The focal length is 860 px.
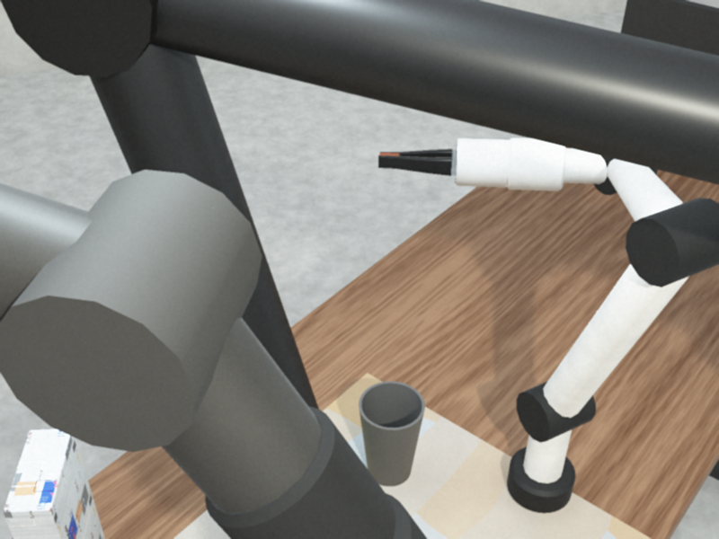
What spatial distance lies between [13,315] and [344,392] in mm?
839

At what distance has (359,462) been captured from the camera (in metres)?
0.292

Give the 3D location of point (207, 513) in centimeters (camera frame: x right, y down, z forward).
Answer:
(-16.0, 25.7, 90.2)

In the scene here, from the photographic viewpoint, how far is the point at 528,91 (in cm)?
40.9

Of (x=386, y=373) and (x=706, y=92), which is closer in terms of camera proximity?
(x=706, y=92)

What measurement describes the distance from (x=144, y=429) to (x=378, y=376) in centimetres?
83.7

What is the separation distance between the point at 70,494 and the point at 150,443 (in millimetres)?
576

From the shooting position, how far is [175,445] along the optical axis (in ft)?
0.837

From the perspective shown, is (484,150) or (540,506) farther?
(484,150)

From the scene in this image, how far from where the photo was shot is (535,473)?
2.917ft

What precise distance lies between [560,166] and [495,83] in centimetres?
59.9

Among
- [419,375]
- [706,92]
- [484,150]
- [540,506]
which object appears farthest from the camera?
[419,375]

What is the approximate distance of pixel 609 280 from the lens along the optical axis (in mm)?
1219

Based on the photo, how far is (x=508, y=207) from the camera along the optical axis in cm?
136.7

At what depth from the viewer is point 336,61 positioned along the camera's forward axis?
1.390 feet

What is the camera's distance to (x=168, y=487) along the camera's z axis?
3.049 feet

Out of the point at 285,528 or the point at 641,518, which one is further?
the point at 641,518

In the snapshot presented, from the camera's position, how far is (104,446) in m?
0.245

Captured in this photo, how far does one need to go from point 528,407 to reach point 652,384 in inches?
11.41

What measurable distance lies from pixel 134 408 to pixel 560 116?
0.866ft

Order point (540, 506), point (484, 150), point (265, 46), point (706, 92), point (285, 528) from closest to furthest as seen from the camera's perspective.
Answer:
point (285, 528)
point (706, 92)
point (265, 46)
point (540, 506)
point (484, 150)

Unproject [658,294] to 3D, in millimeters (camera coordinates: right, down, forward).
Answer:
(228, 19, 654)

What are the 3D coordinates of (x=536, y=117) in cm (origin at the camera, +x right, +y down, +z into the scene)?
(8.6, -7.4, 41.7)
